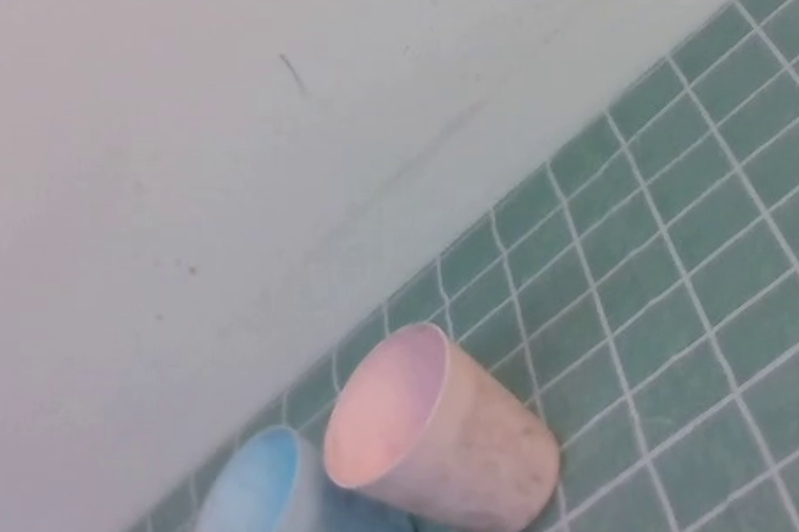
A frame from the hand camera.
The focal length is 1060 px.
| the pink cup at (438, 434) width estimate (metres) | 0.065 |
| the pink cup at (438, 434) measured length (metres) | 0.104 |
| spatial distance the pink cup at (438, 434) to the light blue cup at (292, 524) (metres) | 0.087 |
